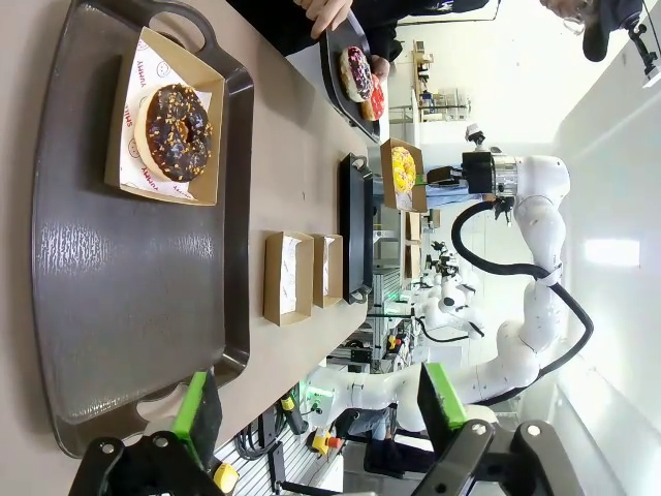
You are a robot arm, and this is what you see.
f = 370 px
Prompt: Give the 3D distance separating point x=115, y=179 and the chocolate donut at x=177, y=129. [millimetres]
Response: approx 75 mm

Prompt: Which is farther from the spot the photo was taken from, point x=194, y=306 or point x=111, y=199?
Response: Point x=194, y=306, it's more distant.

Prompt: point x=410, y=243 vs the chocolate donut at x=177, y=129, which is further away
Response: That's point x=410, y=243.

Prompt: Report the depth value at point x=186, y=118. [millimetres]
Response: 312 mm.

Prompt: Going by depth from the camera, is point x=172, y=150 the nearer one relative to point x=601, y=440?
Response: yep

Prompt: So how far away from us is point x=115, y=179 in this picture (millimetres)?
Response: 250 mm, roughly.

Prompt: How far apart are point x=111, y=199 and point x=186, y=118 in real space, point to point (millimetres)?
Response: 101 mm or so.

